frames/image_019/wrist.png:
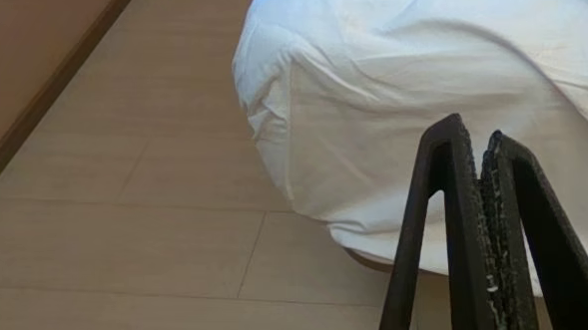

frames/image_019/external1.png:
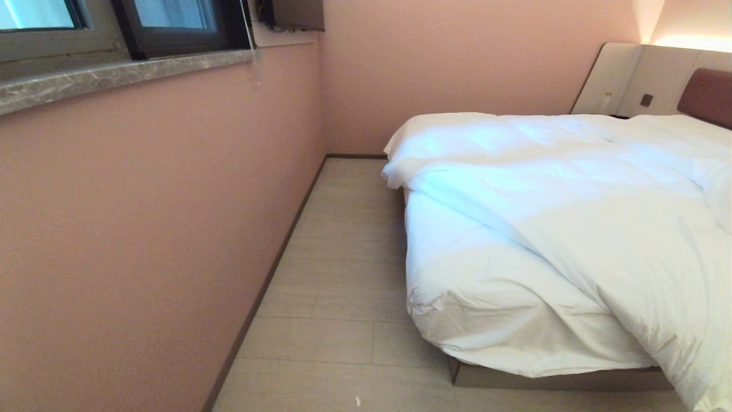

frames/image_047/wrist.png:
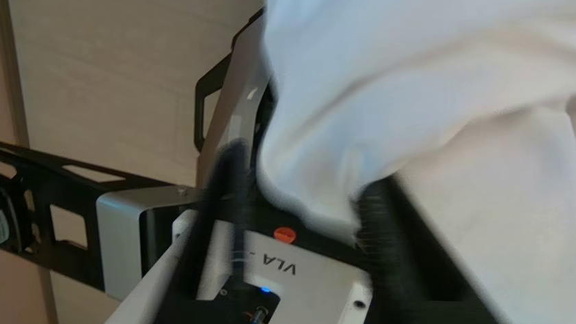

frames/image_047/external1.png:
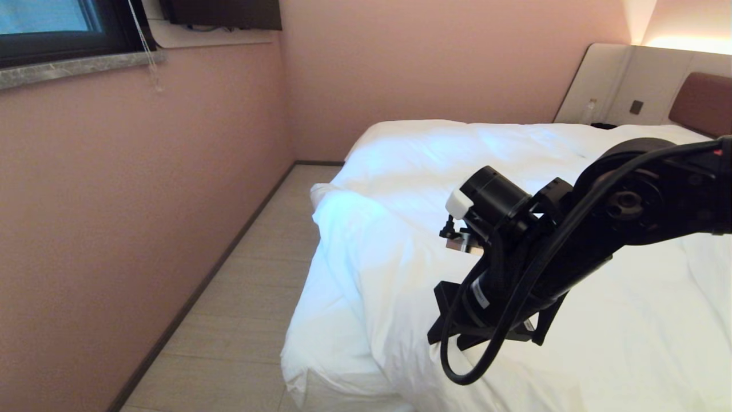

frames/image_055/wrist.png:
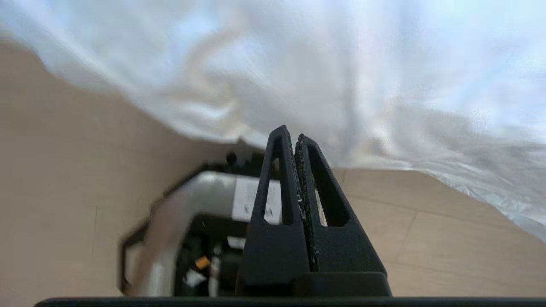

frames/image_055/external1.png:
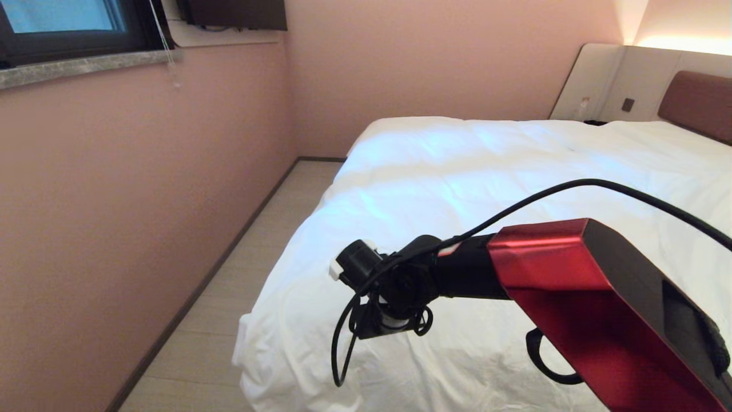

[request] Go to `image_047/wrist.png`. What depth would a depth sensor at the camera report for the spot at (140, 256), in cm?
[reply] about 45 centimeters
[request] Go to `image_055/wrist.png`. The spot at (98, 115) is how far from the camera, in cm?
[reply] about 75 centimeters
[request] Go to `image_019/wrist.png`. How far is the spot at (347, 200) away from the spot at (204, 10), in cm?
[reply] about 114 centimeters
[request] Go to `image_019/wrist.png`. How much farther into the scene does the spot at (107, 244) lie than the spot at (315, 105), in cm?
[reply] about 57 centimeters
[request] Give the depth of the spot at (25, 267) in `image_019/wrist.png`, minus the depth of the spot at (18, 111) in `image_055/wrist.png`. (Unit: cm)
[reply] 44 centimeters
